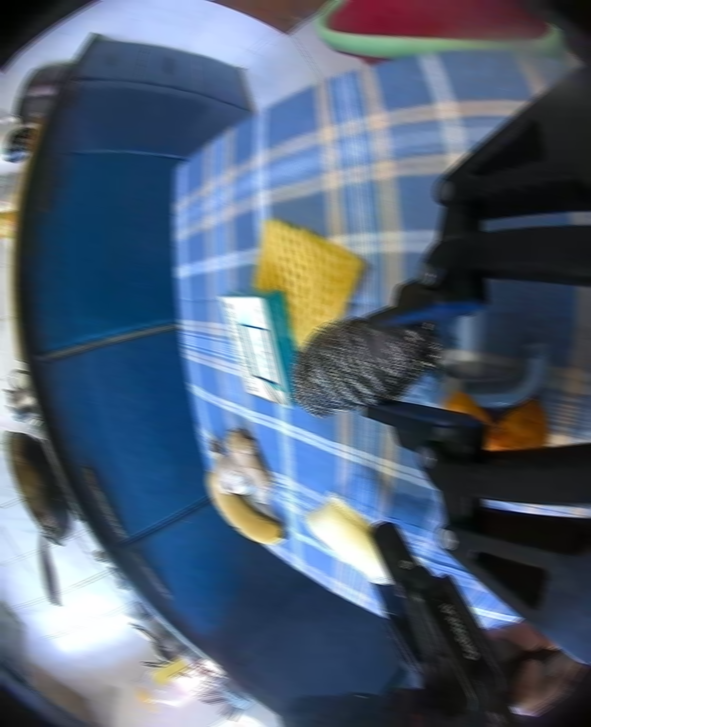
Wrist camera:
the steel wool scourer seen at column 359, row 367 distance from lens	11.2 cm
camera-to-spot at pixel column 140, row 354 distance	47.5 cm
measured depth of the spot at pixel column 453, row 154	10.4 cm
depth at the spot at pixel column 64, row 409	35.2 cm
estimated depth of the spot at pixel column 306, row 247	16.3 cm
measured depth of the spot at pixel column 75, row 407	36.9 cm
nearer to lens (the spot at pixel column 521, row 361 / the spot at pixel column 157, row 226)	The spot at pixel column 521, row 361
